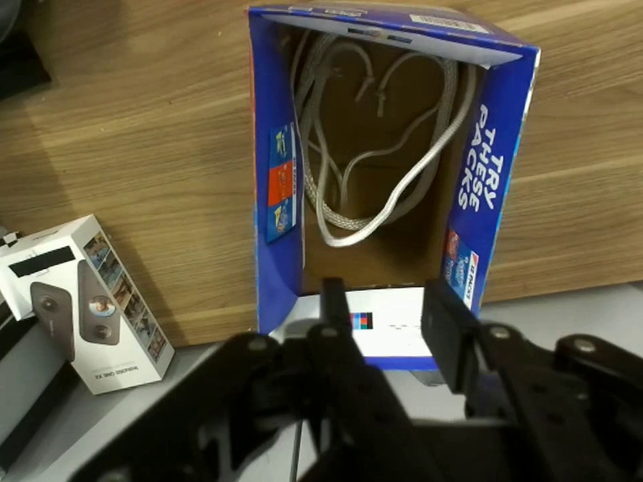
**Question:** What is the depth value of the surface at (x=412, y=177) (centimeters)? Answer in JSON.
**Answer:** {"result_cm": 51.6}

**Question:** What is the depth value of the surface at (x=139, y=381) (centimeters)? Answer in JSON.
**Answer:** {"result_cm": 64.8}

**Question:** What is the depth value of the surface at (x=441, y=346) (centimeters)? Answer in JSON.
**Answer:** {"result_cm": 15.2}

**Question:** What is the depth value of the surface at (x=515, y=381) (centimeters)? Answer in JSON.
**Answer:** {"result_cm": 10.0}

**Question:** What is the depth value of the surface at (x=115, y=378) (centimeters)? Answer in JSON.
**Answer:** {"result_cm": 64.6}

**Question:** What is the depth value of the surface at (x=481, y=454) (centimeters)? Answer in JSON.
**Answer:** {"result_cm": 8.9}

